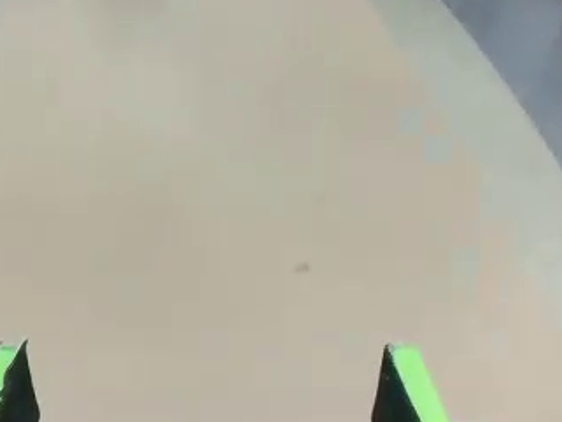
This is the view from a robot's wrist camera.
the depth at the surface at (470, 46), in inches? ~99.0in.
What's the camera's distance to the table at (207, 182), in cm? ~66.9cm.
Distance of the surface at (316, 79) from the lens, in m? ~0.808m.
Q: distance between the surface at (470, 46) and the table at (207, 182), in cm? ~214.1cm.
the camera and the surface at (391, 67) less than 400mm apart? No.
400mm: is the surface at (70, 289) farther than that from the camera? Yes.
